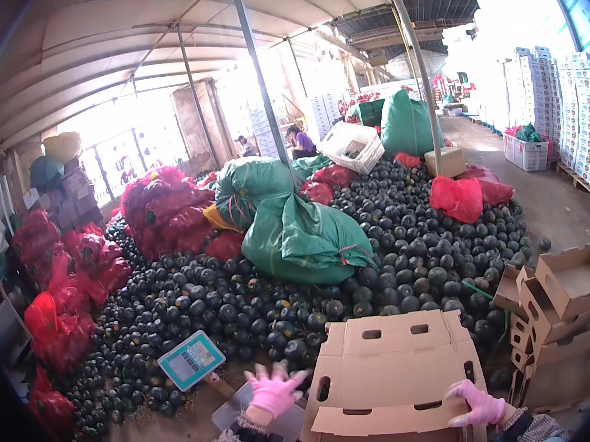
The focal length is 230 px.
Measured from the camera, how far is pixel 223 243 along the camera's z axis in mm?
1839

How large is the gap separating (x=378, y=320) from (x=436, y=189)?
125.8 cm

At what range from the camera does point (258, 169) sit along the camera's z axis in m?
1.611

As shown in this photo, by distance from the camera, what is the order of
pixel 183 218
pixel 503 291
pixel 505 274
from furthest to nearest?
1. pixel 183 218
2. pixel 505 274
3. pixel 503 291

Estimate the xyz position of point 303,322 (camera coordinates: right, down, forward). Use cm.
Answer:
(3.4, 50.5, 104.6)

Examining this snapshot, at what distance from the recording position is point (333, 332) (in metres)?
0.620

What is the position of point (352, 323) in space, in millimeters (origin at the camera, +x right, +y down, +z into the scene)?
(170, 318, 629)

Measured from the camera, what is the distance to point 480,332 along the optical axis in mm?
578

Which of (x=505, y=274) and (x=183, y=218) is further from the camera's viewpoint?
(x=183, y=218)

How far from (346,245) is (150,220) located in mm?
2029

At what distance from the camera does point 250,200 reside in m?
1.705

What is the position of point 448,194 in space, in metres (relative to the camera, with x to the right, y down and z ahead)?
(1.106, -0.181, 1.355)

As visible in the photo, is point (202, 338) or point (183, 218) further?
point (183, 218)

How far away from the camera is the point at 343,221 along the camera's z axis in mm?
1240

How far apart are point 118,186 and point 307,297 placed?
6.492 m

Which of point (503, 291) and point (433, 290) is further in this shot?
point (433, 290)

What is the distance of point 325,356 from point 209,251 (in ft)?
5.181

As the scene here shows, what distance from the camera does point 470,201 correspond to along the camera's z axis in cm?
123.9

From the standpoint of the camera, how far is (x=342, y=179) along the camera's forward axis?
2216 millimetres

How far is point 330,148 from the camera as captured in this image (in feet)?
8.307

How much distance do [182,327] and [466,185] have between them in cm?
207.9

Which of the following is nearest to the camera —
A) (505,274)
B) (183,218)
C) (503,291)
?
(503,291)

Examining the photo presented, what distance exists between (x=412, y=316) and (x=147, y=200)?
256.1 centimetres
